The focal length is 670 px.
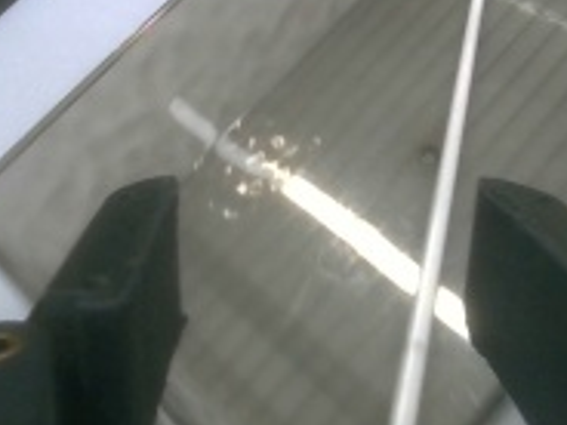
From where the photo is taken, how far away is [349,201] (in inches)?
10.06

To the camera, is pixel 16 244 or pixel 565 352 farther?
pixel 16 244

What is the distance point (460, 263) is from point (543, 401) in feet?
0.513

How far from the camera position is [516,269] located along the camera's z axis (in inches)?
3.46

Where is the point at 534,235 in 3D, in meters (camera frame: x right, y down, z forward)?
(0.031, 0.003, 0.084)

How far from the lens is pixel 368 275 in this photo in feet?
0.794

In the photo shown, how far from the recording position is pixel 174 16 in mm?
223

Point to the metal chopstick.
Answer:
(445, 174)

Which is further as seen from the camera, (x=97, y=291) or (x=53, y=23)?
(x=53, y=23)

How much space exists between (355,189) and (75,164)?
0.339 feet

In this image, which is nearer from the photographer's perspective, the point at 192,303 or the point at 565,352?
the point at 565,352

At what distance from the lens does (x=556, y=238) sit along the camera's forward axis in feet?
0.270

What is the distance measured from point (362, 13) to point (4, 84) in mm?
177

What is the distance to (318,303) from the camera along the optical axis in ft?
0.794

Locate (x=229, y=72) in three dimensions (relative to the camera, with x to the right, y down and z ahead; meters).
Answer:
(-0.021, -0.055, 0.262)

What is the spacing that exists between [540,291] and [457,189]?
0.556ft

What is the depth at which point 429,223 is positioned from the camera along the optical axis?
9.59 inches

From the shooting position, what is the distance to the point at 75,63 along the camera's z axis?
0.321 m
